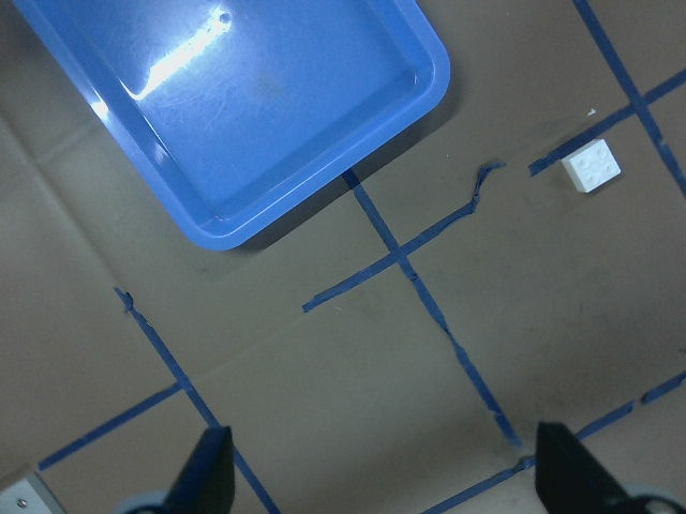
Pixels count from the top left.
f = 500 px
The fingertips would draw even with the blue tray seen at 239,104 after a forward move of 29.4 centimeters.
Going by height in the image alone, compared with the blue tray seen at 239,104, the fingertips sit lower.
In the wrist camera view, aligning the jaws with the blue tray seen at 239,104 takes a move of 10.6 centimeters to the left and 16.7 centimeters up.
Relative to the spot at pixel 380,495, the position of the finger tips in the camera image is higher.
